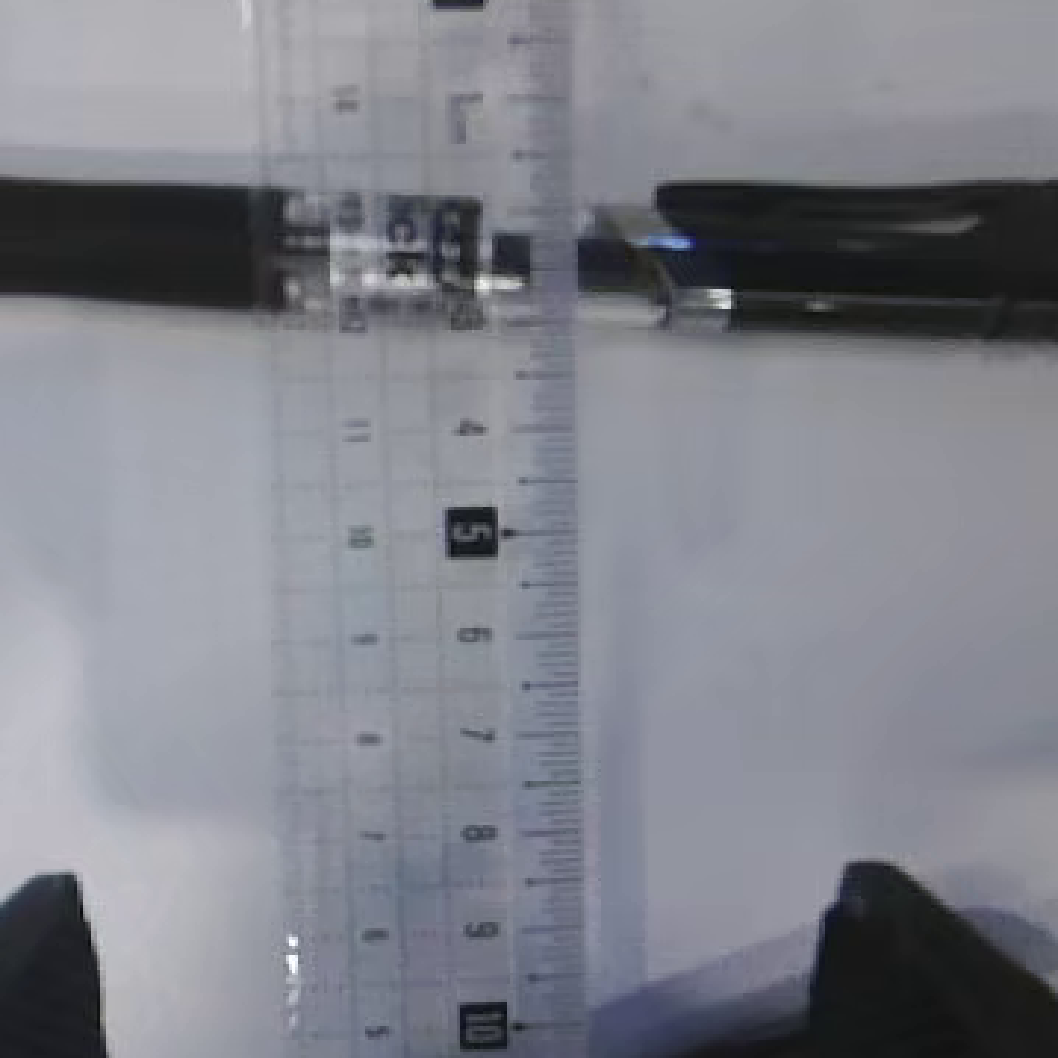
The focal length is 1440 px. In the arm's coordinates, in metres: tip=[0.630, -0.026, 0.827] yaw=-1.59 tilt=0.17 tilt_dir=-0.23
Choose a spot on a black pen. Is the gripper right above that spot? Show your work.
Black pen: at (1053, 263)
Spot straight below the gripper: (436, 788)
Offset right in the image: about 0.060 m
Offset up in the image: about 0.052 m
Image right, in the arm's axes = (cos(yaw), sin(yaw)) = (cos(-1.59), sin(-1.59)) = (-0.019, -1.000)
Image up, in the arm's axes = (-sin(yaw), cos(yaw)) = (1.000, -0.019)
Move = offset right * image right + offset up * image up = 0.060 * (-0.019, -1.000) + 0.052 * (1.000, -0.019) = (0.051, -0.061) m
New position = tip + move = (0.630, -0.026) + (0.051, -0.061) = (0.681, -0.087) m
Length of the move = sqrt(0.051^2 + (-0.061)^2) = 0.080 m
Lined up (within 0.02 m)? 0.080 >= 0.02, so no
